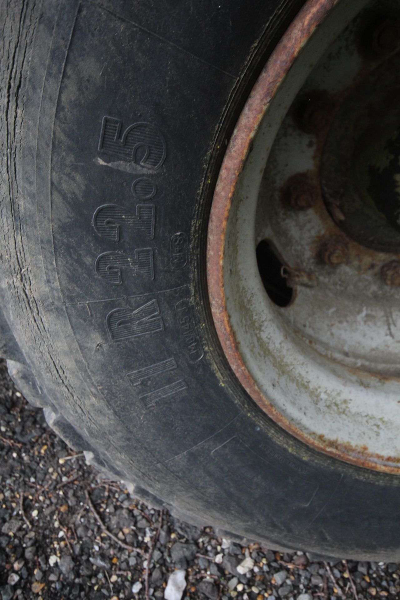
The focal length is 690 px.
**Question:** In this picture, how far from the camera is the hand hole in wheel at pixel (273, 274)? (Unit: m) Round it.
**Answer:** It's about 0.86 metres away.

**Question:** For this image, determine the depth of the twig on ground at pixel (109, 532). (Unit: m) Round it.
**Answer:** 0.93 metres from the camera.

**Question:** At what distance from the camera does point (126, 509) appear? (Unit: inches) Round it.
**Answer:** 37 inches, roughly.

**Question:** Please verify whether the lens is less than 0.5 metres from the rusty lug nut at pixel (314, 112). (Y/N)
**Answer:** N.

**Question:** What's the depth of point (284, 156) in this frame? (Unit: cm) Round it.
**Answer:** Approximately 83 centimetres.

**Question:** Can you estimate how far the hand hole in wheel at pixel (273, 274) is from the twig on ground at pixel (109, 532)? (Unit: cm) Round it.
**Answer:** The distance is about 41 centimetres.

